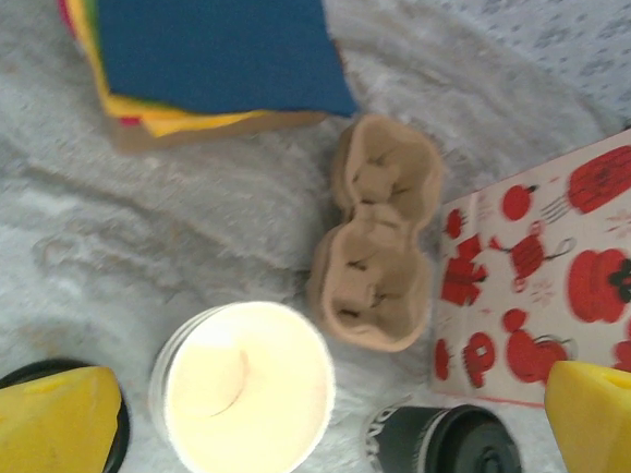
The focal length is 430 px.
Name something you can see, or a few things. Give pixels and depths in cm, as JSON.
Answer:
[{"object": "brown cardboard cup carrier", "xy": [375, 252], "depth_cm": 39.0}, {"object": "white bag", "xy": [558, 282], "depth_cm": 32.8}]

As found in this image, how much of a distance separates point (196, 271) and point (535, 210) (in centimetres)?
29.8

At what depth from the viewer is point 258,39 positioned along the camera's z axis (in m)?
0.353

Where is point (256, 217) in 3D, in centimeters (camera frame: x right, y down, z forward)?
(-5.3, -1.7, 39.1)

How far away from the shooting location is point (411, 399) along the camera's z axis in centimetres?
42.9

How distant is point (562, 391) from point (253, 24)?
354mm

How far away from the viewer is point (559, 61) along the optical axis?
0.686 metres

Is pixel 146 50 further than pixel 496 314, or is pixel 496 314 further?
pixel 496 314

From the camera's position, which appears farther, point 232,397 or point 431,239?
point 431,239

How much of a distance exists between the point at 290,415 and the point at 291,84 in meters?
0.253

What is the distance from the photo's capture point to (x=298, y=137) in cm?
43.0

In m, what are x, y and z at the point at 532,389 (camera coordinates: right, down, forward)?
(0.173, 0.122, 0.338)

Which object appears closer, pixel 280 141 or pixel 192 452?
pixel 192 452

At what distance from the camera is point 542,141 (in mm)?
629

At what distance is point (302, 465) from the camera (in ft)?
1.198

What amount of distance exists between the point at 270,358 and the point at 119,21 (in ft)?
0.848

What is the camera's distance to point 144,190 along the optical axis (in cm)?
35.1

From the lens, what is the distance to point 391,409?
0.388 metres
